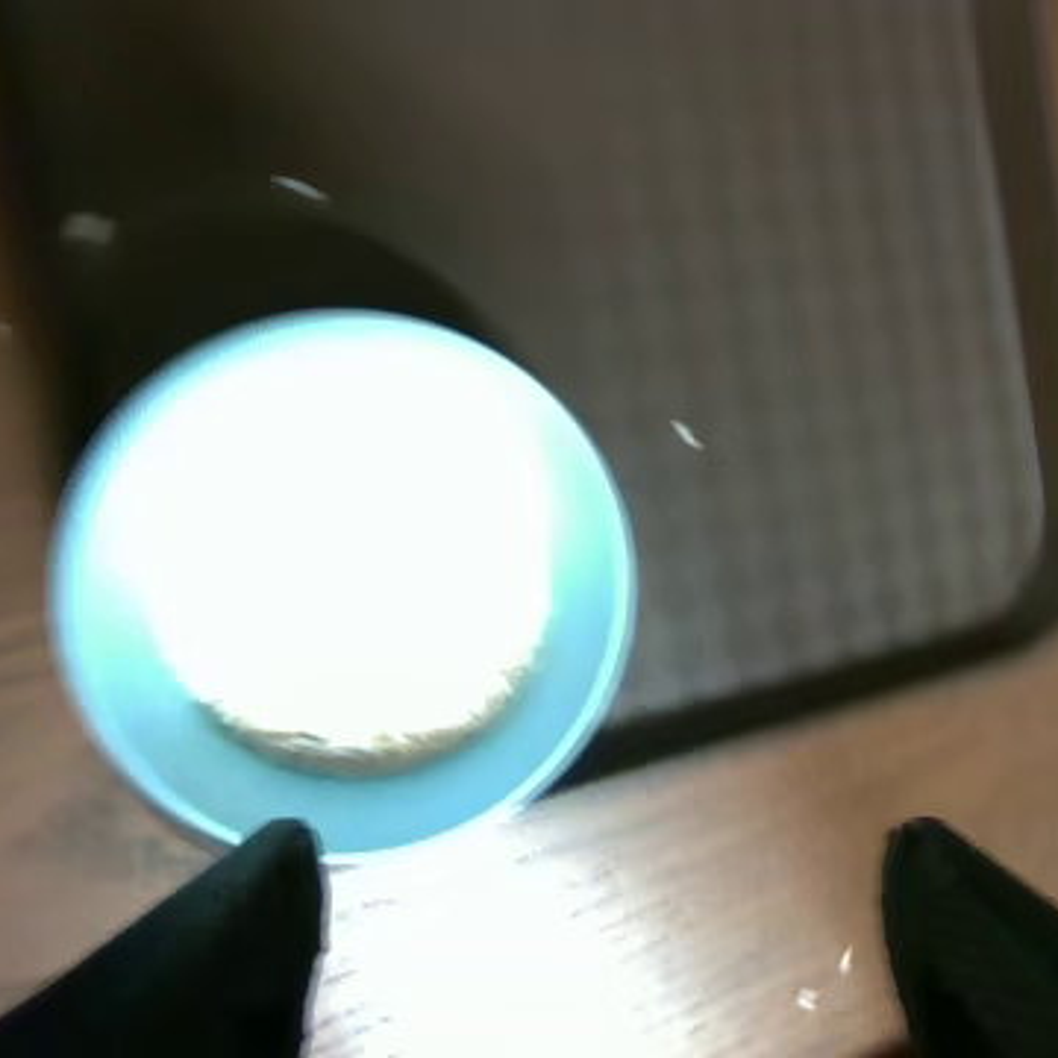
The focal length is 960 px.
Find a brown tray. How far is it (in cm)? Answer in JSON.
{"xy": [712, 195], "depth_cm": 27.9}
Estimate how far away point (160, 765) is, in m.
0.199
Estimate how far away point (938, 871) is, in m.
0.081
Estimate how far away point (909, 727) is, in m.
0.308
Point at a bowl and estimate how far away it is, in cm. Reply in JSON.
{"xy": [218, 783], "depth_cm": 21.1}
